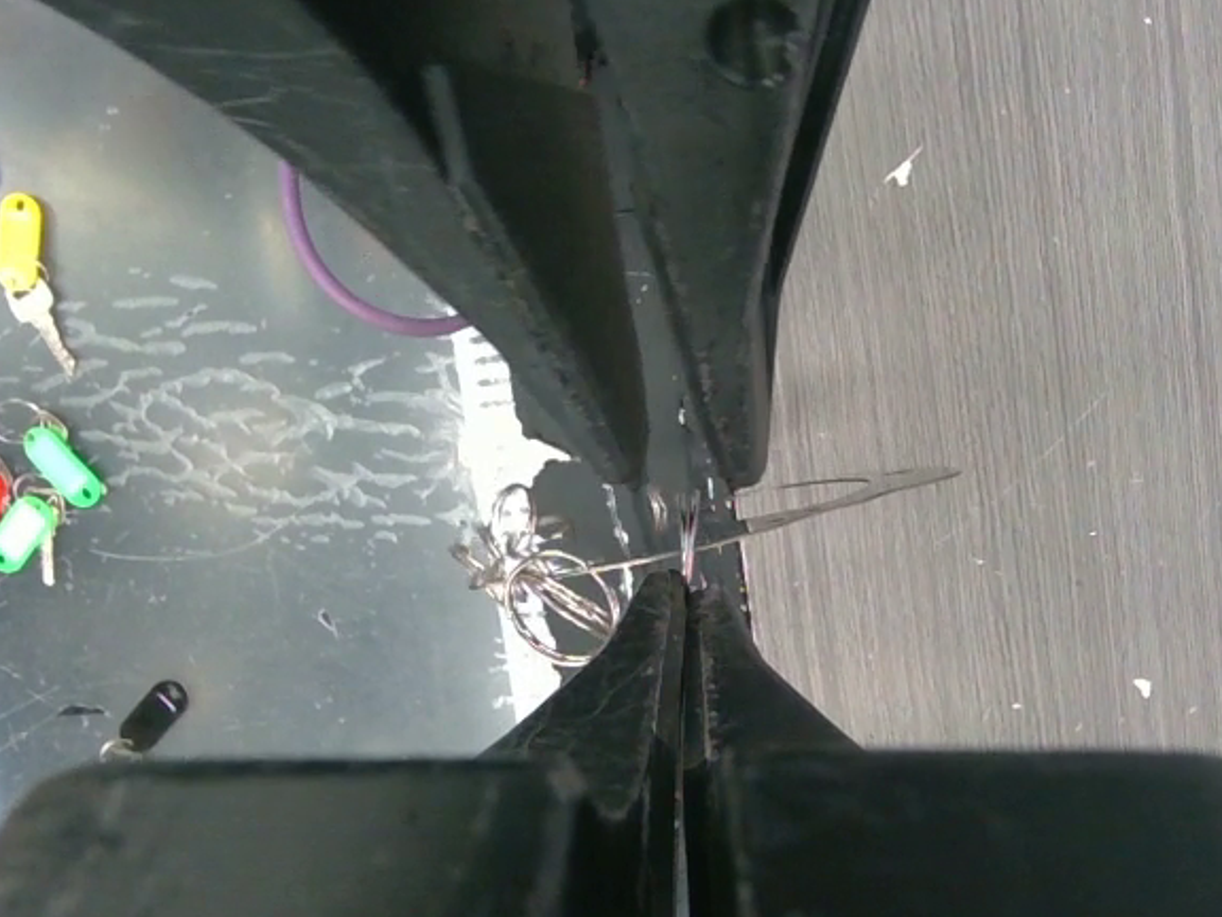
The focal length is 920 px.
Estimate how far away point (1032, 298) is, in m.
0.435
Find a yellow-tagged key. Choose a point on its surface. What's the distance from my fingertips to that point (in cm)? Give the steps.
Where the fingertips would meet: at (685, 590), depth ≈ 14.9 cm
Yellow-tagged key: at (18, 213), depth ≈ 46.0 cm
Ahead = object depth − fingertip depth = 46.0 − 14.9 = 31.1 cm
Right of the fingertips ≈ -34.5 cm
Down from the fingertips ≈ -15.2 cm
Straight-line distance = √(ahead² + right² + down²) = √(31.1² + (-34.5)² + (-15.2)²) = 48.9 cm
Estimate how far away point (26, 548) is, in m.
0.486
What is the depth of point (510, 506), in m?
0.467
